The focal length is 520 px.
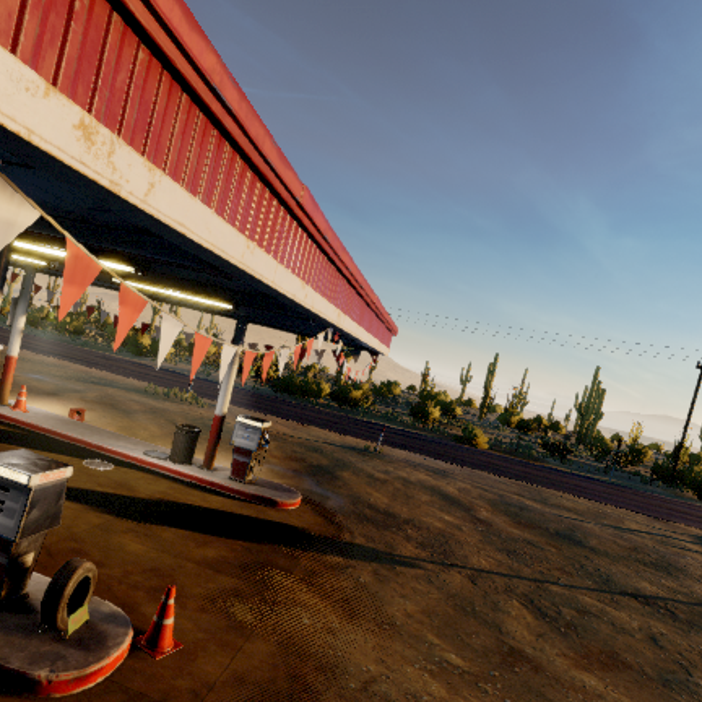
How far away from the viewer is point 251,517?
1041 cm

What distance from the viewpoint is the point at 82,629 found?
16.6 feet

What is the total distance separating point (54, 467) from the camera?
5.26 m

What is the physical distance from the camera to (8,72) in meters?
1.49

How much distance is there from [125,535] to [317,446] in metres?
11.2

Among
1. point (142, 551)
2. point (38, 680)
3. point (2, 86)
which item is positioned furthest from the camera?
point (142, 551)

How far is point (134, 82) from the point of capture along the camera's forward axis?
6.76ft

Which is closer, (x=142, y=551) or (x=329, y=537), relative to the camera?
(x=142, y=551)

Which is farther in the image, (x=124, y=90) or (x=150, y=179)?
(x=150, y=179)

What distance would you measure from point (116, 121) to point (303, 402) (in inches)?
1212

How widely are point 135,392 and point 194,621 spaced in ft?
54.8

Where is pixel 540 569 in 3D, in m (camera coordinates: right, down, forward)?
(4.16, 4.89, 11.68)

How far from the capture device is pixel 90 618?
5286 millimetres

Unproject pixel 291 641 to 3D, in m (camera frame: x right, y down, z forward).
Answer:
(-0.78, 3.72, 6.40)

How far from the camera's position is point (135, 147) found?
7.05ft

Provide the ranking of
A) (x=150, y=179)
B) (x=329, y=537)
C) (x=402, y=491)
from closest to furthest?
1. (x=150, y=179)
2. (x=329, y=537)
3. (x=402, y=491)

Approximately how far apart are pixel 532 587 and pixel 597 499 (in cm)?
1243

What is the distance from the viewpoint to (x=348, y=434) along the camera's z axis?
22802 mm

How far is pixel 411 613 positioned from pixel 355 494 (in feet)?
20.1

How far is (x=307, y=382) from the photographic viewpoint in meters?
34.3

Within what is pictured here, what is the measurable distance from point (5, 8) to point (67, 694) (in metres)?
5.31

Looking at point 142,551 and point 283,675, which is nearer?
point 283,675

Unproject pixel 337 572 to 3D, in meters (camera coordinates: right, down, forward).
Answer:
(-0.27, 3.89, 8.87)
